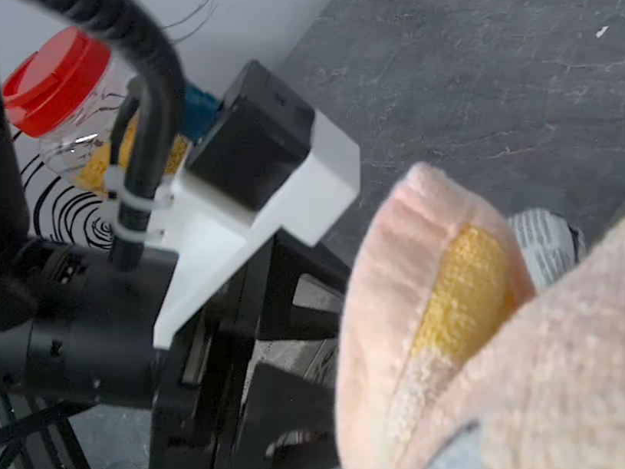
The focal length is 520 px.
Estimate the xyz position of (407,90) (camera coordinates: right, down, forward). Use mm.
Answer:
(105, -142, 546)

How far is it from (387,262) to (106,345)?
0.454 ft

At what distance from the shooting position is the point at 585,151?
1.197ft

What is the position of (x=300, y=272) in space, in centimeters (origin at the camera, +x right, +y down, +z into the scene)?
(-0.3, 1.7, 25.0)

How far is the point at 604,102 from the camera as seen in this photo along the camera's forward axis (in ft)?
1.230

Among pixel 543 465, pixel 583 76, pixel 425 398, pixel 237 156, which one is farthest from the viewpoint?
pixel 583 76

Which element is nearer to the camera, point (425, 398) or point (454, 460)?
point (454, 460)

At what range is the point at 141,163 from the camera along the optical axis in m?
0.164

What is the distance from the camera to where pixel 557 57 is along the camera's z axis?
43.3 centimetres

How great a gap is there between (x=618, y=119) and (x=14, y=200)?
1.226 ft

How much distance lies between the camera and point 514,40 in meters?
0.480

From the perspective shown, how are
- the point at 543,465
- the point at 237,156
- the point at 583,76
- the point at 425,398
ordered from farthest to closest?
the point at 583,76
the point at 237,156
the point at 425,398
the point at 543,465

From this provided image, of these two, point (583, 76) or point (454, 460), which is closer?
point (454, 460)

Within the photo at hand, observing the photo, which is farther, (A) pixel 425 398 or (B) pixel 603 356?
(A) pixel 425 398

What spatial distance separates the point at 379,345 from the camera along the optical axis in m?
0.098

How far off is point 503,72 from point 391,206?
41.4cm

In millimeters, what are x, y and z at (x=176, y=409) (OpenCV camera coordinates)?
(-43, 55, 187)

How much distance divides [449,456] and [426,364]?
2.9cm

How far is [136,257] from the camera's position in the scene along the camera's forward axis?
0.207 m

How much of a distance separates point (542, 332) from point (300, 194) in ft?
0.374

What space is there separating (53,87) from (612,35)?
1.590 feet

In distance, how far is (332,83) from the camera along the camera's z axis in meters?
0.645

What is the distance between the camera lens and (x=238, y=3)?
77.1cm
